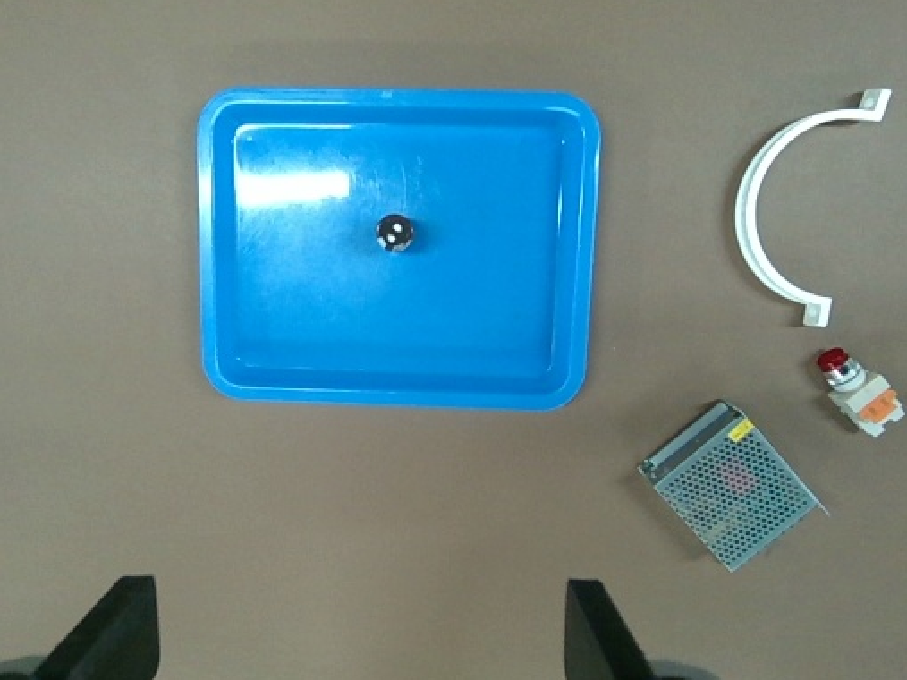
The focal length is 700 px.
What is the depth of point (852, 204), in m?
0.591
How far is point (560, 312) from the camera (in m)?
0.602
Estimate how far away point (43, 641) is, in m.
0.691
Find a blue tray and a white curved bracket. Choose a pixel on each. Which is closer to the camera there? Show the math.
Blue tray: at (467, 319), depth ≈ 61.9 cm
White curved bracket: at (873, 101), depth ≈ 55.8 cm
Depths: 55.8 < 61.9
Closer: white curved bracket
